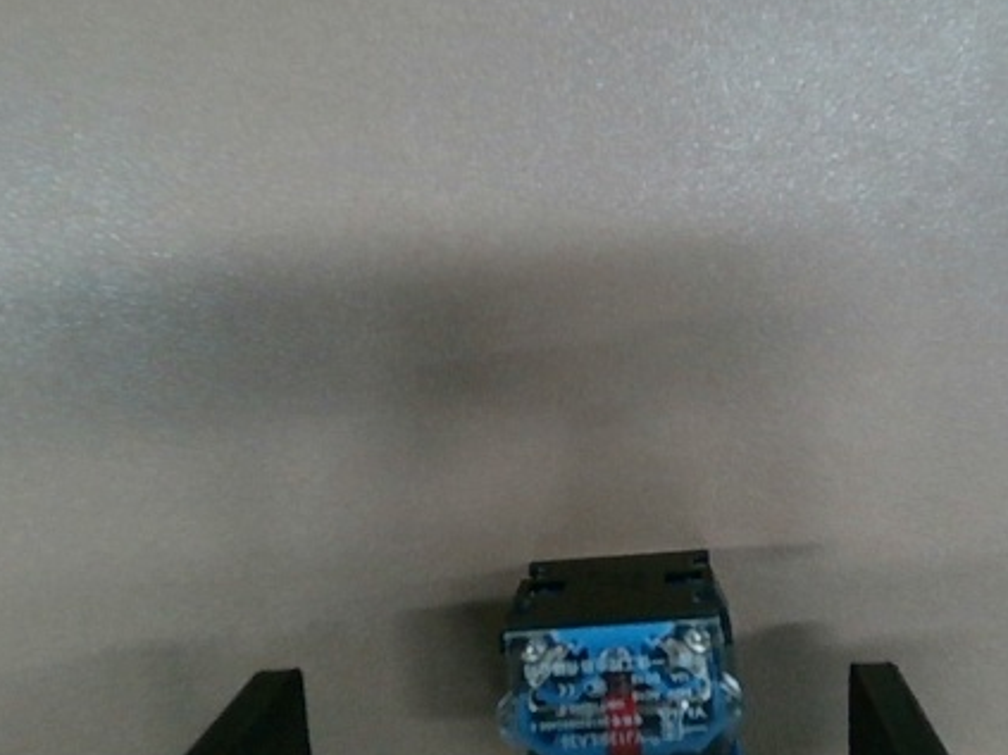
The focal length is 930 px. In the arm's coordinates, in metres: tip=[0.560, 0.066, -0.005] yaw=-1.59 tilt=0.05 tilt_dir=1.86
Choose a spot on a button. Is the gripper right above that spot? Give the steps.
Button: at (616, 708)
Spot straight below the gripper: (578, 682)
Offset right in the image ≈ 0.009 m
Offset up in the image ≈ 0.013 m (measured parallel to the ground, though from here the point appears below the landing spot)
Image right, in the arm's axes = (cos(yaw), sin(yaw)) = (cos(-1.59), sin(-1.59)) = (-0.019, -1.000)
Image up, in the arm's axes = (-sin(yaw), cos(yaw)) = (1.000, -0.019)
Move = offset right × image right + offset up × image up = 0.009 × (-0.019, -1.000) + 0.013 × (1.000, -0.019) = (0.013, -0.009) m
New position = tip + move = (0.560, 0.066) + (0.013, -0.009) = (0.573, 0.057) m
Distance to move = √(0.013² + (-0.009)²) = 0.016 m
Lined up (within 0.02 m)? 0.016 < 0.02, so yes
